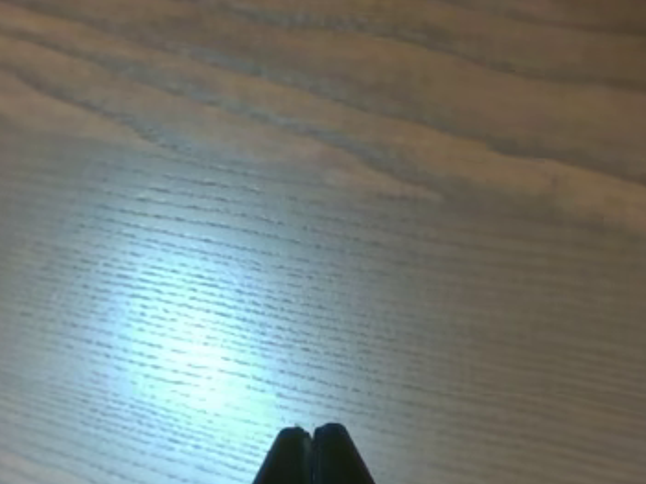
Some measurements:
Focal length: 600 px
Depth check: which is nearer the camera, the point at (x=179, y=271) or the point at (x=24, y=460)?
The point at (x=179, y=271)
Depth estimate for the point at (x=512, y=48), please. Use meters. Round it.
0.20 metres
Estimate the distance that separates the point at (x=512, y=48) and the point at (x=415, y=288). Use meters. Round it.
0.09 metres
